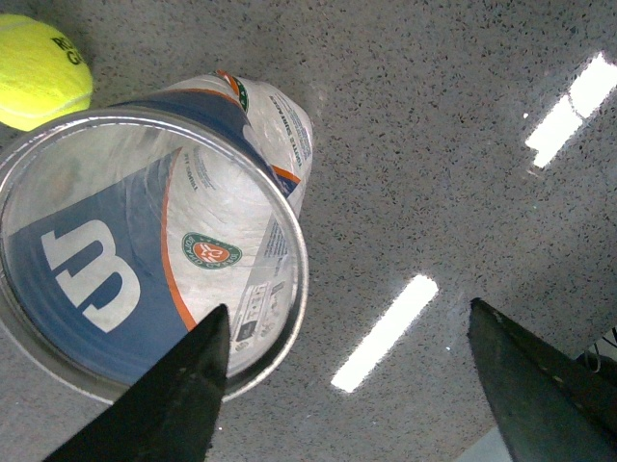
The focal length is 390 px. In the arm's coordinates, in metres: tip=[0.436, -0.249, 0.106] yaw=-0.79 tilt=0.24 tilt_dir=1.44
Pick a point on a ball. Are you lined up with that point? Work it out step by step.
Ball: at (45, 77)
Spot straight below the gripper: (357, 181)
Error right in the image: about -0.179 m
Error up in the image: about 0.065 m
Image right, in the arm's axes = (cos(yaw), sin(yaw)) = (cos(-0.79), sin(-0.79)) = (0.704, -0.710)
Image up, in the arm's axes = (-sin(yaw), cos(yaw)) = (0.710, 0.704)
Move = error right * image right + error up * image up = -0.179 * (0.704, -0.710) + 0.065 * (0.710, 0.704) = (-0.080, 0.173) m
Target = tip + move = (0.436, -0.249) + (-0.080, 0.173) = (0.356, -0.076) m
Distance to move = sqrt((-0.080)^2 + 0.173^2) = 0.191 m
Lined up (within 0.02 m)? 0.191 >= 0.02, so no
